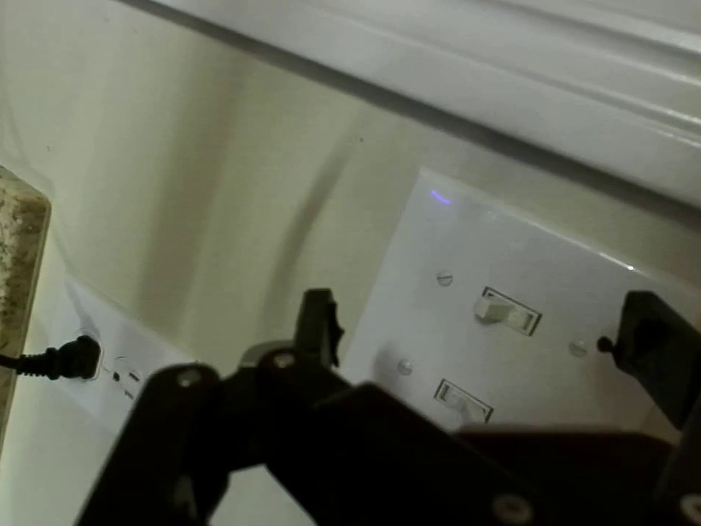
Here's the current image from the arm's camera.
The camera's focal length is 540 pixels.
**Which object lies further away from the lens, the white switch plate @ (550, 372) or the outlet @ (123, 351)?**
My answer is the outlet.

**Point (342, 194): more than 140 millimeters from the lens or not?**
Yep

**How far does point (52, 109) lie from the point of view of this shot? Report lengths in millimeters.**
Maybe 362 millimeters.

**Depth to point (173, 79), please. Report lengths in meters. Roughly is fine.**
I'd say 0.31 meters.

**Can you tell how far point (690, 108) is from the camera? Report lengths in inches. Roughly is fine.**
Around 7 inches.

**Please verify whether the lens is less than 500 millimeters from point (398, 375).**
Yep

